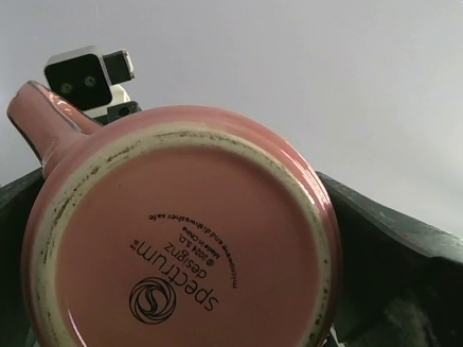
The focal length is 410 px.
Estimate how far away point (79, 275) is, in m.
0.102
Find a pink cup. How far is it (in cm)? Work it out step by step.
Location: (181, 245)
Endpoints: (27, 229), (337, 229)
Span in the image = 337 - 27 = 310 px
Real span ≈ 7.8 cm
Depth = focal length * real span / span in the image = 410 * 7.8 / 310 = 10.3 cm
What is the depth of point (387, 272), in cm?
8.8
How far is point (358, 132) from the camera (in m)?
0.784
